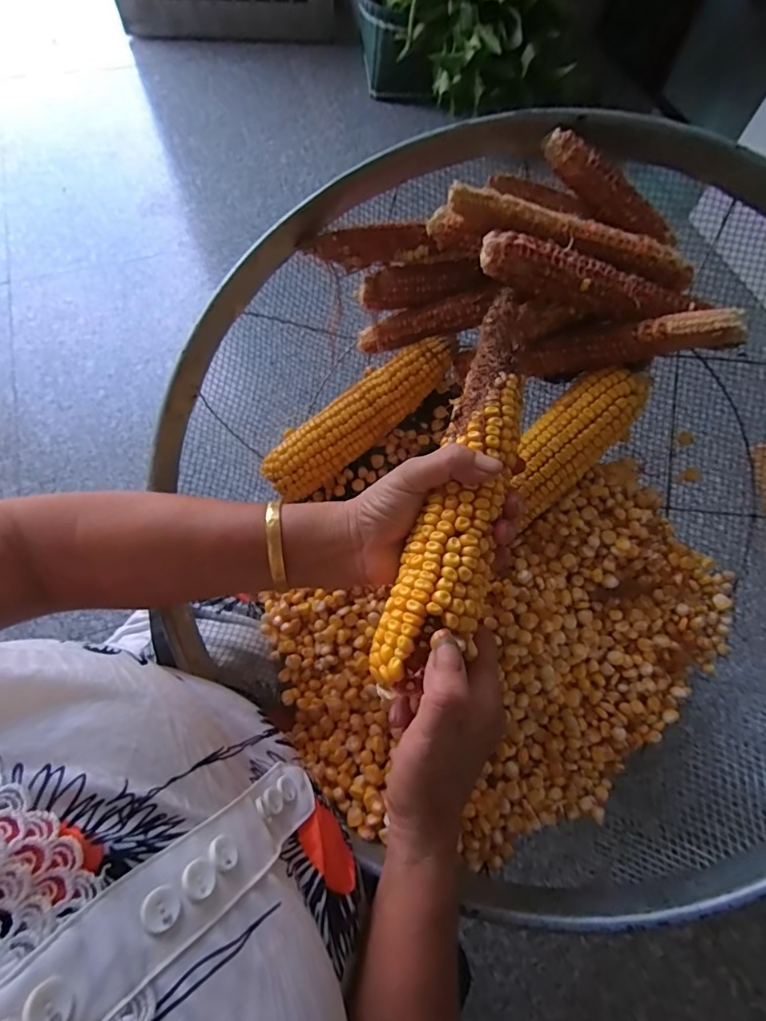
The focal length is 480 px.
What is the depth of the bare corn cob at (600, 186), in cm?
34.0
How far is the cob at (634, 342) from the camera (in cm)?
34.4
